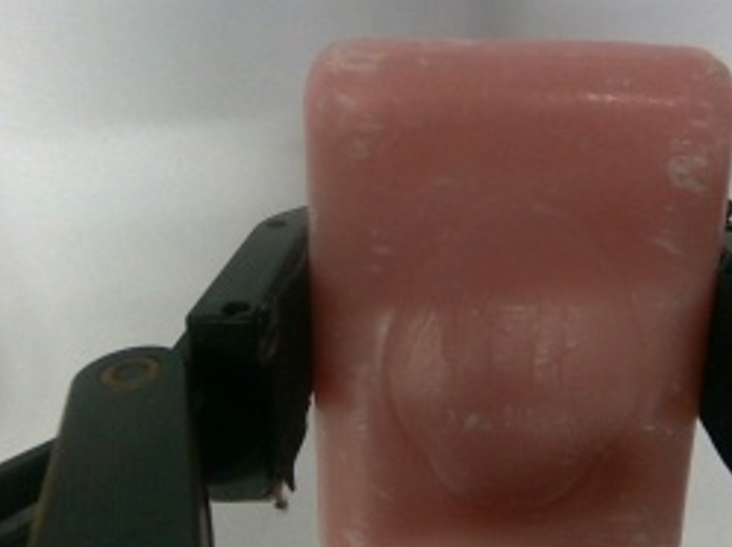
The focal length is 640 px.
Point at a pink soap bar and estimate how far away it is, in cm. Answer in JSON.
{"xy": [521, 160], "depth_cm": 6.7}
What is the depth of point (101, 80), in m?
0.126
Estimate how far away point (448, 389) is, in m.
0.073
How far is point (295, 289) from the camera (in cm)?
7.8
